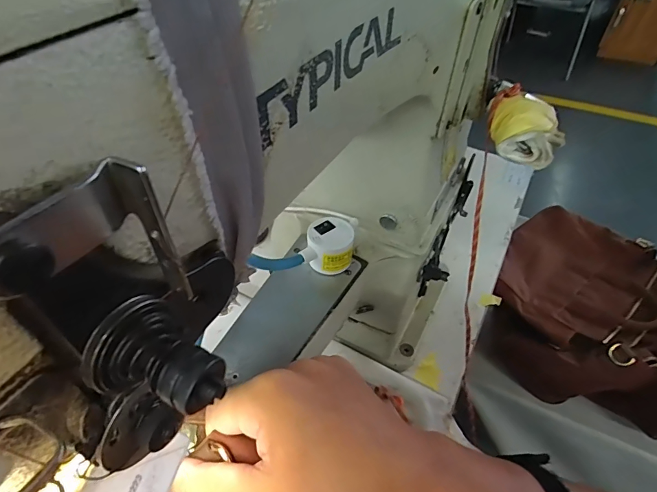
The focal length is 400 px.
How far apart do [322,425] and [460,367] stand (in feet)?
0.95

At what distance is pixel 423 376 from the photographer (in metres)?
0.43

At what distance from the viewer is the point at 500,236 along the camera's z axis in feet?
1.91

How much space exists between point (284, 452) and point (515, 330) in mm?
548

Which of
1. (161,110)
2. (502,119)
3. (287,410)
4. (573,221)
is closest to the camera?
(161,110)

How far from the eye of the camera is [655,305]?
0.62 metres

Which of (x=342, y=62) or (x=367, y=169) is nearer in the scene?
(x=342, y=62)

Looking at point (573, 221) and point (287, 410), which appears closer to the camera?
point (287, 410)

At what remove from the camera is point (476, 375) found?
66.0cm

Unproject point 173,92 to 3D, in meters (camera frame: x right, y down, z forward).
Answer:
(-0.033, -0.032, 0.084)

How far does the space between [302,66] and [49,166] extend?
0.267ft

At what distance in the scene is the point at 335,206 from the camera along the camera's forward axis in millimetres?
354

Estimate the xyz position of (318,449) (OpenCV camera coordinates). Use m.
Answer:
(-0.004, 0.089, 0.174)

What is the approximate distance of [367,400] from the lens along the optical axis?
0.20 m

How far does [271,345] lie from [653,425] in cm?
57.5

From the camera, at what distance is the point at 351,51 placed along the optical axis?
0.496ft

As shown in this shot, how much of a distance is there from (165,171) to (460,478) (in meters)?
0.19

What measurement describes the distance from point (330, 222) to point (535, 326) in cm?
46.1

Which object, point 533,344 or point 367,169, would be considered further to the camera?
point 533,344

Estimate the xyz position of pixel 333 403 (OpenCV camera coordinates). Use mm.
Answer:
(2, 74, 186)

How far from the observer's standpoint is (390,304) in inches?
14.16

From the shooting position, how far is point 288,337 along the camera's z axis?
28.0 centimetres

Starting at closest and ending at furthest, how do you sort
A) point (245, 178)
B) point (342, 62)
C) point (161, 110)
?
point (161, 110) < point (245, 178) < point (342, 62)
